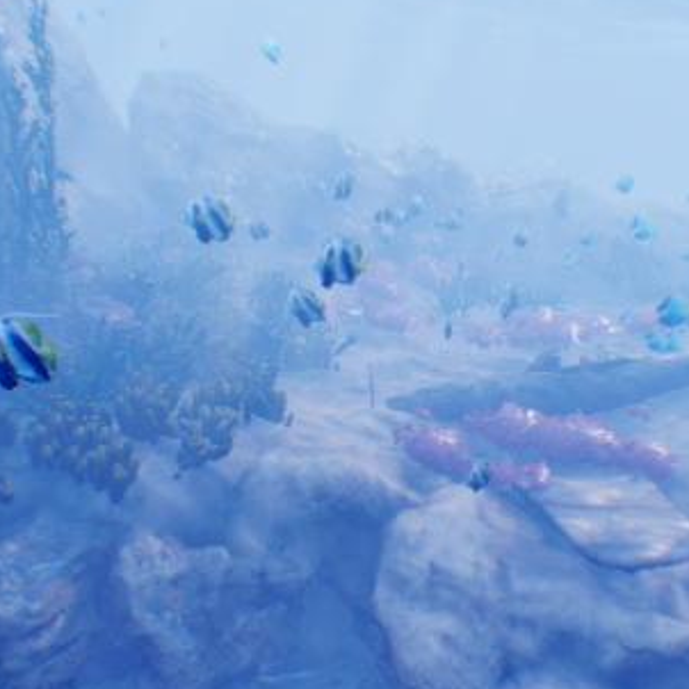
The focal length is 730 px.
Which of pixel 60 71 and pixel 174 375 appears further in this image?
pixel 60 71

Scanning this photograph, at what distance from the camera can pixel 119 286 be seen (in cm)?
1595

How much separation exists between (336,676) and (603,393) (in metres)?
7.63

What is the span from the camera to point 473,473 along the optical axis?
880cm

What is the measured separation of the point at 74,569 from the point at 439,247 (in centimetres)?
1859

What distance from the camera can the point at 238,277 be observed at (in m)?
20.5

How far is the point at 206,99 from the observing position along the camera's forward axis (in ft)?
85.3

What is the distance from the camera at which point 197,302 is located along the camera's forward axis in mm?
17359

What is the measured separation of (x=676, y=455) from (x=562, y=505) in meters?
3.06

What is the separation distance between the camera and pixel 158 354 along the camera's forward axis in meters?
14.1

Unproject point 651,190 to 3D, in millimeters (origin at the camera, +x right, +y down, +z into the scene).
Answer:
(31023, -15449, 70200)

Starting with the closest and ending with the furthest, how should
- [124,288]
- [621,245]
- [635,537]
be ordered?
[635,537]
[124,288]
[621,245]

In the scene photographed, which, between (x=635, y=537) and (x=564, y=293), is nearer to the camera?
(x=635, y=537)

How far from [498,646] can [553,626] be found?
800 millimetres

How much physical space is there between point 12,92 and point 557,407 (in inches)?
478

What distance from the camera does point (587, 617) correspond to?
9.21 m

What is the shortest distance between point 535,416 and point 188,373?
251 inches

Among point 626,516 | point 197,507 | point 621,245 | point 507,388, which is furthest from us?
point 621,245

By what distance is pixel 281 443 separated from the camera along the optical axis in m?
11.7

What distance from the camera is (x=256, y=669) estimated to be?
1040 cm

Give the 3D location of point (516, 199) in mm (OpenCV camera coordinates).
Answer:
(6679, -5488, 27349)

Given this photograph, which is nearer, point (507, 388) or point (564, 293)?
point (507, 388)

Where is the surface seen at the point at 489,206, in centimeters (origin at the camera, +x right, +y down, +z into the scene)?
(582, -538, 2833)
